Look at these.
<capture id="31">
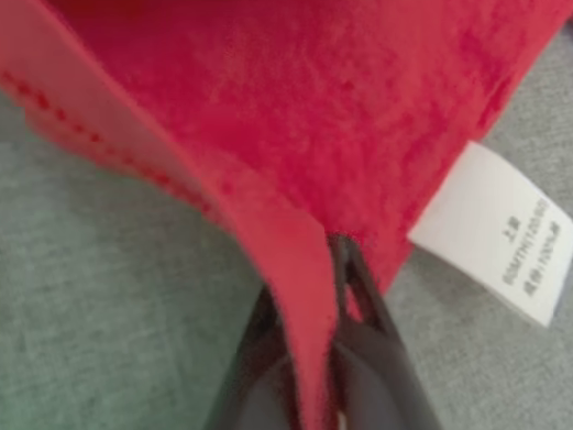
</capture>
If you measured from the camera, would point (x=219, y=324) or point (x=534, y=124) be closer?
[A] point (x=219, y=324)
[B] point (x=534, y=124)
A
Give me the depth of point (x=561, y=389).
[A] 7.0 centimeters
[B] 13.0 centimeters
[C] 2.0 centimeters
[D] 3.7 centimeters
B
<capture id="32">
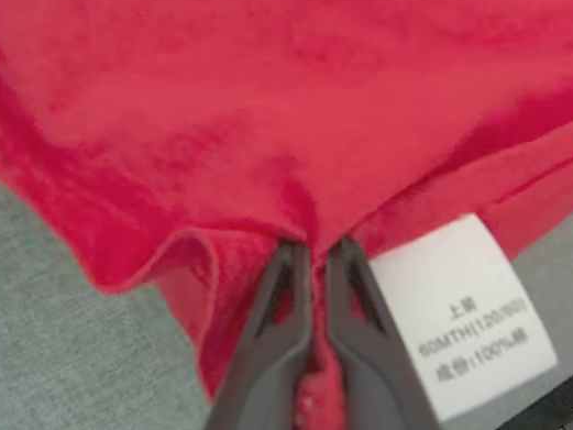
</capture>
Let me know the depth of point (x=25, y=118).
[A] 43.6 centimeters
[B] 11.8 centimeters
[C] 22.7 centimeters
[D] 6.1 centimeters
B
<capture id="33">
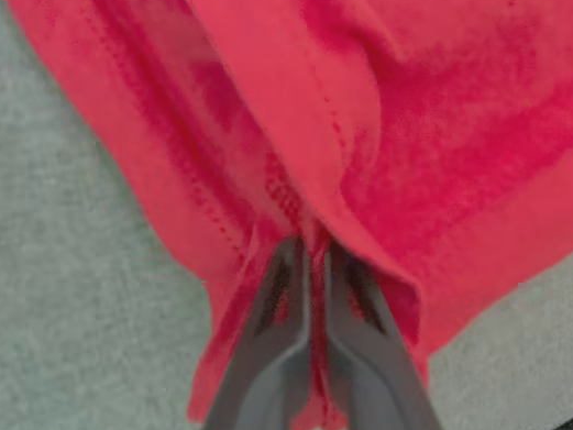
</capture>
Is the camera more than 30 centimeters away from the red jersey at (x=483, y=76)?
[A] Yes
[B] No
B
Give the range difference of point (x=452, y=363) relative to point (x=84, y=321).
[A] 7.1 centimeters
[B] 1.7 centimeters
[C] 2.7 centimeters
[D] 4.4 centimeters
D
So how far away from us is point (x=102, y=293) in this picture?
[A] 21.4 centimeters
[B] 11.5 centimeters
B
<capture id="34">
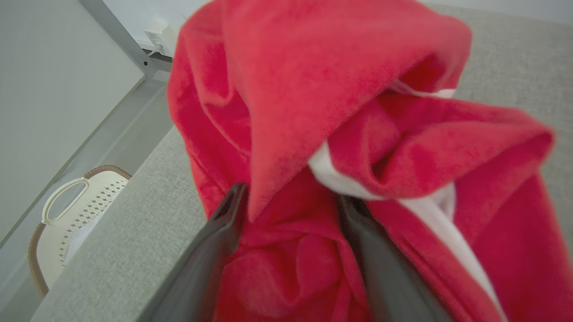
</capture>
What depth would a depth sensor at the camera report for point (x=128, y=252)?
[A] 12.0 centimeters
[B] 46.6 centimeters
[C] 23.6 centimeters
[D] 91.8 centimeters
A
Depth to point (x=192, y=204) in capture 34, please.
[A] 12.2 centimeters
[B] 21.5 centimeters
A
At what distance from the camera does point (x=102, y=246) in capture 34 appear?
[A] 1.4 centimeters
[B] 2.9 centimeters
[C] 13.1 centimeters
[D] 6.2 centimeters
C
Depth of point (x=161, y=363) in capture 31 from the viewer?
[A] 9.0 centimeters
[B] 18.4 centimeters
A
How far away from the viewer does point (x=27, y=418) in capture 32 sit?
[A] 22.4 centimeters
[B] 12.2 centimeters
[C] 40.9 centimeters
B
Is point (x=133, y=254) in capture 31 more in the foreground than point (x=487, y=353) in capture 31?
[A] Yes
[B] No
A
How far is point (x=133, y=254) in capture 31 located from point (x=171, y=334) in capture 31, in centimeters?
1.5 centimeters.
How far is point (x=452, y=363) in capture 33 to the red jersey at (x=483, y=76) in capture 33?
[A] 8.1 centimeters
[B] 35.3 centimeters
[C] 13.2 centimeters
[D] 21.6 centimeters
A
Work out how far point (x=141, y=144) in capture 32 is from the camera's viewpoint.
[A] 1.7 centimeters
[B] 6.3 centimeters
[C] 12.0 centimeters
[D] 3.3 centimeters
C
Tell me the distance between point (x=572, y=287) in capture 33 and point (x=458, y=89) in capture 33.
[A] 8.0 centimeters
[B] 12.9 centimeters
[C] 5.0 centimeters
A
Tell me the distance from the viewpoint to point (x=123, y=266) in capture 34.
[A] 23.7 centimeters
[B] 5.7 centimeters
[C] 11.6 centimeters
C
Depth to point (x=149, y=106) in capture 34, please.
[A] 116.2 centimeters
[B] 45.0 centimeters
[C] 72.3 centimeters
C
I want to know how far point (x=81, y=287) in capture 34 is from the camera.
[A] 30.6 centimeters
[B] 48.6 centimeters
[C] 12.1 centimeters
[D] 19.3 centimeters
C
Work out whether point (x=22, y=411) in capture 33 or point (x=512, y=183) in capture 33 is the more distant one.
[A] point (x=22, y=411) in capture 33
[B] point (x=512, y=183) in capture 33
B
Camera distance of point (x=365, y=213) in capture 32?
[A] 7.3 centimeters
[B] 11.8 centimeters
B
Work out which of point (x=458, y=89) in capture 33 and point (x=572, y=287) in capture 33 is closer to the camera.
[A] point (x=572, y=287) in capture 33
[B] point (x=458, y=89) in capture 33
B
